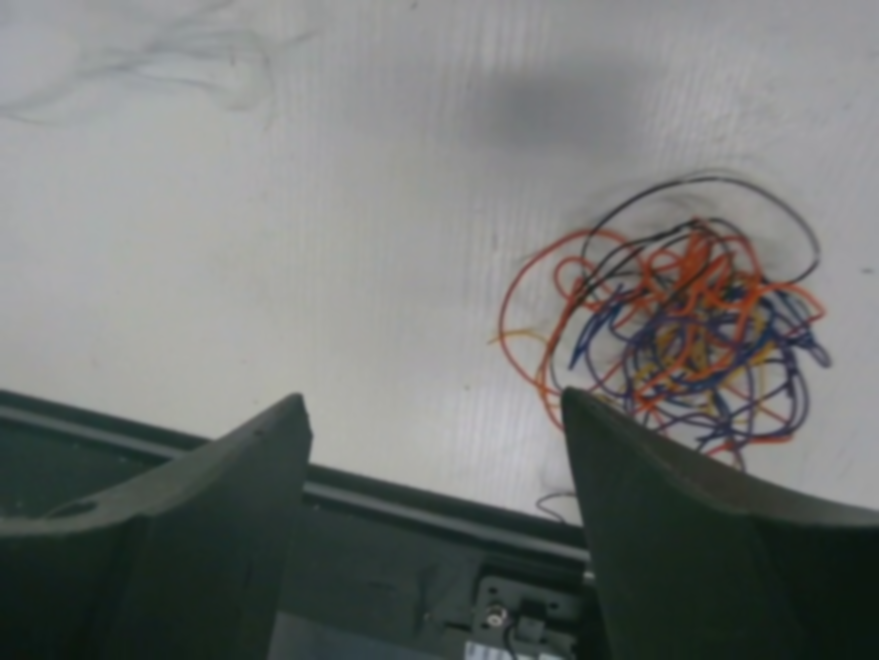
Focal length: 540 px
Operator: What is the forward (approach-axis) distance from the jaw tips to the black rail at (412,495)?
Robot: 5.9 cm or so.
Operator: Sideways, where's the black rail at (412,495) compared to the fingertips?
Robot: For the black rail at (412,495): 1.7 cm to the left.
